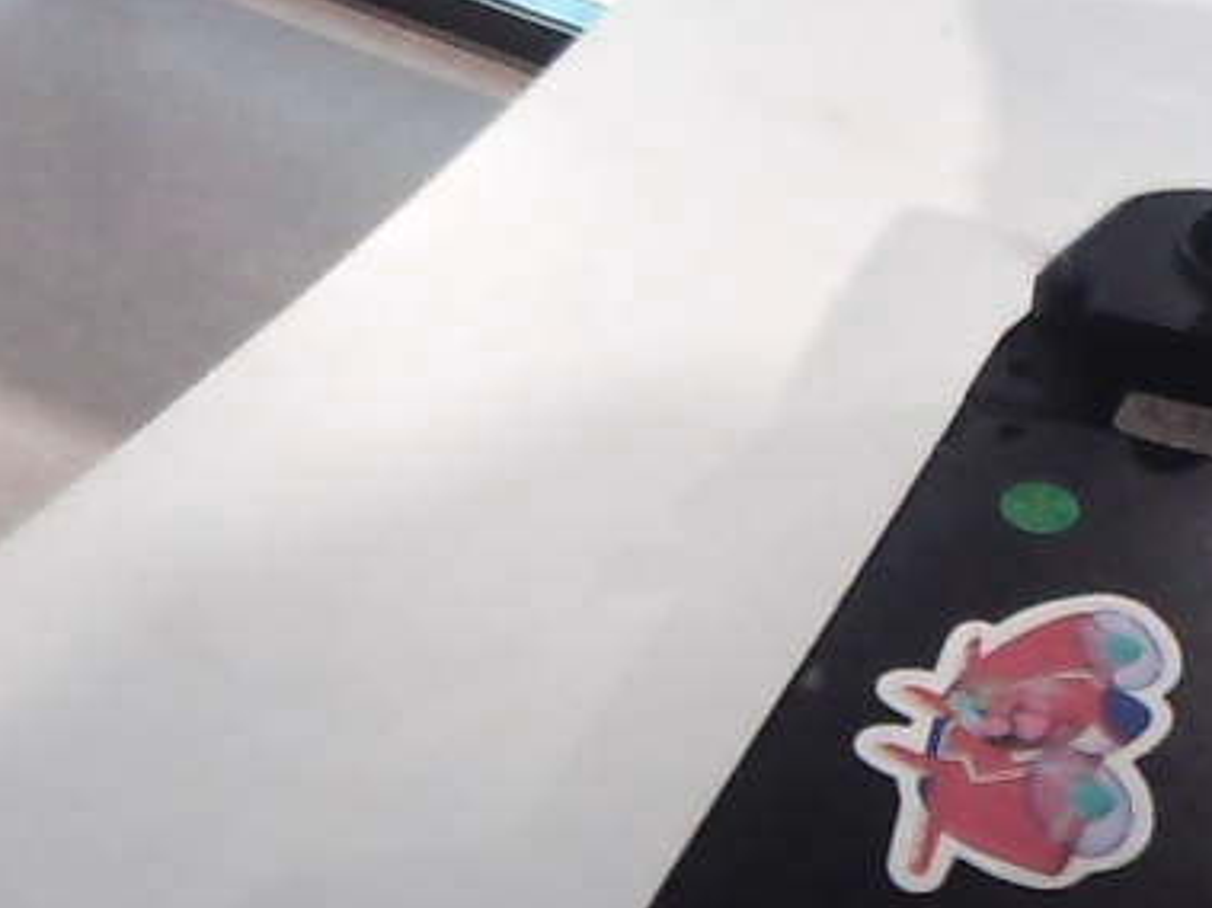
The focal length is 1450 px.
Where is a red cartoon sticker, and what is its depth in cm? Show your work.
Position in the image: (1021, 740)
Edge pixels: (858, 746), (1158, 739)
Span in the image = sqrt((1158 - 858)**2 + (746 - 739)**2) = 300 px
Physical span ~ 3.3 cm
Depth = focal length * physical span / span in the image = 1450 * 3.3 / 300 = 15.9 cm
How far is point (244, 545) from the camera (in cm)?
22.0
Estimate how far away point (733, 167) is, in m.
0.304
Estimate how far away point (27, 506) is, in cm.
113.6
